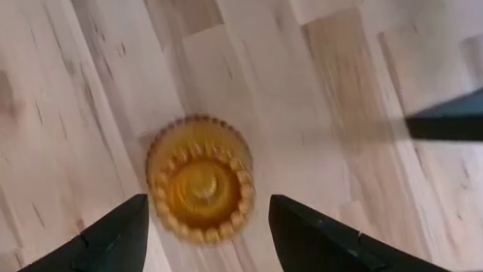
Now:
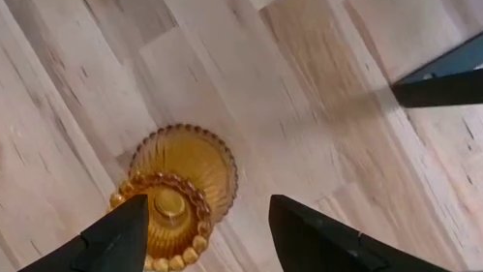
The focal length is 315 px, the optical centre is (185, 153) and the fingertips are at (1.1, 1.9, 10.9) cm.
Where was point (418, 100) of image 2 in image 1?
[429, 132]
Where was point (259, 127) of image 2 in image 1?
[282, 133]
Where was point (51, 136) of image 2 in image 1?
[77, 104]
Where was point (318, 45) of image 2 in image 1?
[348, 68]
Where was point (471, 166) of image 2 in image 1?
[462, 204]
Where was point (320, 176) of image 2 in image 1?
[329, 189]
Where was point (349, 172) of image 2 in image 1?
[356, 191]
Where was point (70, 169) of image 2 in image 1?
[89, 139]
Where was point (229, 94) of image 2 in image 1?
[260, 97]
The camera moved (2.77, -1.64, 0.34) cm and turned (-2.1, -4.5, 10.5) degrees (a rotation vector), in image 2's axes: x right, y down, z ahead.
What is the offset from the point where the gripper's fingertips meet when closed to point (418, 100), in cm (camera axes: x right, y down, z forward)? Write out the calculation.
Same point in image 1: (429, 132)
Lens distortion: small
With the camera's turn undone = (429, 132) rotated by (2.1, 4.5, -10.5) degrees = (463, 69)
Disparity in x = 463 - 418 = 45 px
Pixels from centre = 463 - 185 = 278 px
Depth = (focal length · move right - pixels from centre · move ahead) / disparity = (315 · 2.77 - 278 · 0.34) / 45 = (872.55 - 94.52) / 45 = 778.03 / 45 = 17.3 cm
Right of the camera ≈ 13.0 cm
Down from the camera ≈ -3.0 cm
From the fingertips = (right, down, depth) - fingertips = (13.0, -3.0, 17.3) - (1.1, 1.9, 10.9) = (11.9, -4.9, 6.4) cm
Between the fingers? no
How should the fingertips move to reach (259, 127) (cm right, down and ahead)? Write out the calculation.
Same point in image 1: (282, 133)
Lens distortion: small
With the camera's turn undone = (282, 133) rotated by (2.1, 4.5, -10.5) degrees = (304, 100)
Disparity in x = 304 - 259 = 45 px
Pixels from centre = 304 - 185 = 119 px
Depth = (focal length · move right - pixels from centre · move ahead) / disparity = (315 · 2.77 - 119 · 0.34) / 45 = (872.55 - 40.46) / 45 = 832.09 / 45 = 18.5 cm
Right of the camera = (x - centre x) · depth / focal length = (259 - 185) · 18.5 / 315 = 4.3 cm
Down from the camera = (y - centre y) · depth / focal length = (127 - 153) · 18.5 / 315 = -1.5 cm
From the fingertips = (right, down, depth) - fingertips = (4.3, -1.5, 18.5) - (1.1, 1.9, 10.9) = (3.2, -3.4, 7.6) cm
Between the fingers? no
